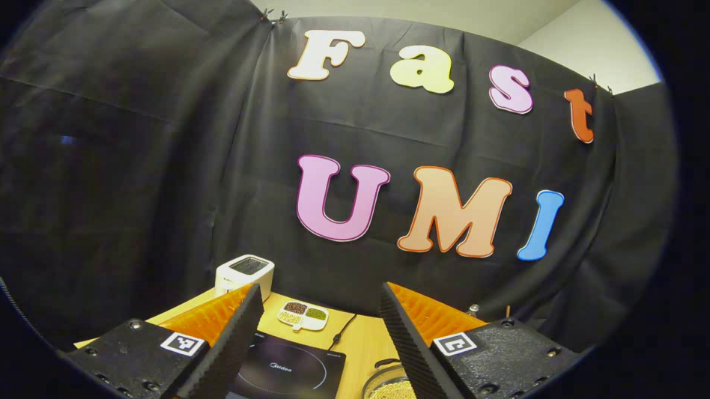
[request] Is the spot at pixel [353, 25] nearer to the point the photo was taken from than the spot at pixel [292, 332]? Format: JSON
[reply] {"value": false}
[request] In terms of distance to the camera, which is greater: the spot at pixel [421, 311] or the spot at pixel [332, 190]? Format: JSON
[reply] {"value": "spot at pixel [332, 190]"}
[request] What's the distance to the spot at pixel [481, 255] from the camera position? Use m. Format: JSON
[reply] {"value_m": 0.703}
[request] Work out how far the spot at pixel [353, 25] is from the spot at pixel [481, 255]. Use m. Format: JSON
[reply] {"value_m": 1.090}
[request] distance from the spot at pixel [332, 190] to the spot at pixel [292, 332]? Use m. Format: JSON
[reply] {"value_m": 0.519}
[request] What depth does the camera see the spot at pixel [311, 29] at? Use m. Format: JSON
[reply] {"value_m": 0.762}
